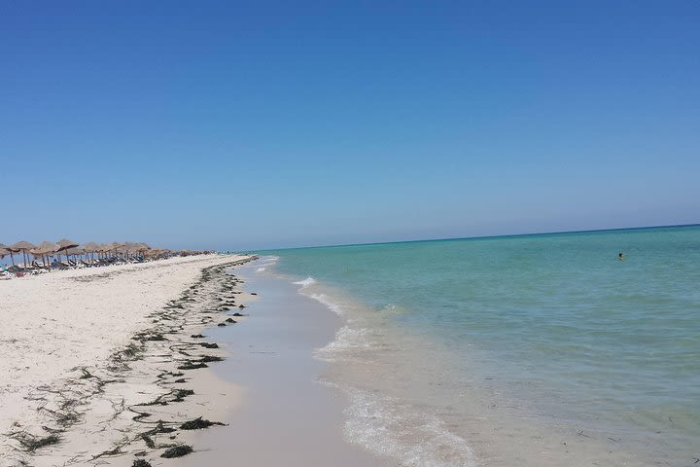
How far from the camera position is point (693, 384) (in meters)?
7.41

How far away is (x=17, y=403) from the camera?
245 inches

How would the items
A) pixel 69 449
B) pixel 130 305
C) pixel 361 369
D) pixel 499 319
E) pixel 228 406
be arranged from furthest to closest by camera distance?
1. pixel 130 305
2. pixel 499 319
3. pixel 361 369
4. pixel 228 406
5. pixel 69 449

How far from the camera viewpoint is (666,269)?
89.8 feet

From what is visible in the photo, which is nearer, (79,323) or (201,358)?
(201,358)

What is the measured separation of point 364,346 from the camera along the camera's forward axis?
11.6m

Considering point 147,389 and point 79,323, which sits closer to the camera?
point 147,389

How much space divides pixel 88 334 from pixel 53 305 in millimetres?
5302

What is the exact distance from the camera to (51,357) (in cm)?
870

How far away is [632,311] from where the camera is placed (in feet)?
47.5

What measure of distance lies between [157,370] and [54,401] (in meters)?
2.51

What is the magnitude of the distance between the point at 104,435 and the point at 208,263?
221 ft

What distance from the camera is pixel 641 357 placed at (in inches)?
361

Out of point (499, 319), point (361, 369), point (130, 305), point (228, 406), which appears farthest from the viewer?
point (130, 305)

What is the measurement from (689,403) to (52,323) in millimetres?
13538

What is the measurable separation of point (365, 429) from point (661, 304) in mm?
13808

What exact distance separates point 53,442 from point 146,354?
4868 mm

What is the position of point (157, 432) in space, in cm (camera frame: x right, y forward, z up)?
(-242, 580, -250)

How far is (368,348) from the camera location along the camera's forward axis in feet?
37.1

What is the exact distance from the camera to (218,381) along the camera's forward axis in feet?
28.0

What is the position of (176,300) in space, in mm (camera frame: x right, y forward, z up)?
(-7775, 20719, -2984)

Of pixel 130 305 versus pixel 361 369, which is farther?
pixel 130 305

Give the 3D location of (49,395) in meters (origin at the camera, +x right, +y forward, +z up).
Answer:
(-4.34, 6.67, -2.33)
